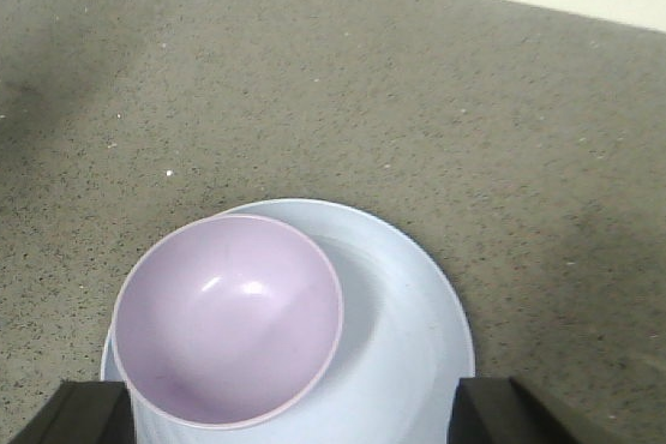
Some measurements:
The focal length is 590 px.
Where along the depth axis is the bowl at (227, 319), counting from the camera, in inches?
The camera is 15.2 inches from the bowl at (227, 319).
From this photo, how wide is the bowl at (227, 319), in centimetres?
13.1 centimetres or so.
